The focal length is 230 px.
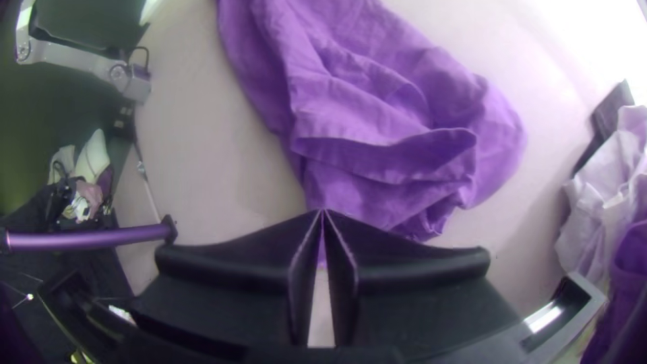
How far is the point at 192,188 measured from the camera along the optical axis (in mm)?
314

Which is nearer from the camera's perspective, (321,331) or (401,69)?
(401,69)

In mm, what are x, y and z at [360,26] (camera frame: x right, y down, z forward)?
(41, -143, 229)

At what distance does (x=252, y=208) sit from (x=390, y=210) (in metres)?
0.172

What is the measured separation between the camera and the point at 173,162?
0.338 metres

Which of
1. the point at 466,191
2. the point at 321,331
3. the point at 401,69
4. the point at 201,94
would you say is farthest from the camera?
the point at 201,94

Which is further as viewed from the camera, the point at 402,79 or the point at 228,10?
the point at 228,10

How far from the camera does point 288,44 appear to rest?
0.213 meters

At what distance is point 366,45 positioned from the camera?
22.1 cm

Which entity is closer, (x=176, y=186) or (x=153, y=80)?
(x=176, y=186)

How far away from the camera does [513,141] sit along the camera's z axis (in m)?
0.145

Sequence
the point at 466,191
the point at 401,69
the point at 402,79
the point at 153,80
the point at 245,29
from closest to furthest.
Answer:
the point at 466,191 → the point at 402,79 → the point at 401,69 → the point at 245,29 → the point at 153,80

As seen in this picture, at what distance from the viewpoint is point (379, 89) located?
0.186m

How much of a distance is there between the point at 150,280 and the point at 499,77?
73.3 cm

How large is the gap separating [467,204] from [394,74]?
121 mm

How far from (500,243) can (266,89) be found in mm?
305

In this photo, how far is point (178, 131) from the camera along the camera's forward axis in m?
0.340

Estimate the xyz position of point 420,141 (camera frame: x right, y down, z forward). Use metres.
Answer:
(0.067, -0.009, 0.152)

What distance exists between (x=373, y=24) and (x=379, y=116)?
0.123 m

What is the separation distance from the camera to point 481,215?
0.181 m

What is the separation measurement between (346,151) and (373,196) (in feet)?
0.137

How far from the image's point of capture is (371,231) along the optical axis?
6.9 cm

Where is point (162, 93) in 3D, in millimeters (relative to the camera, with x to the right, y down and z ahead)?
(-332, -125, 377)
